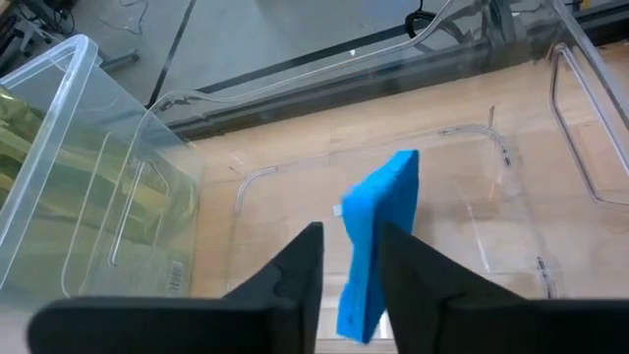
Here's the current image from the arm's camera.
<question>Is 11 cm more than the distance from the fingertips to the handle at x=560, y=50? Write 1 for yes and 0 for no.</question>
<answer>0</answer>
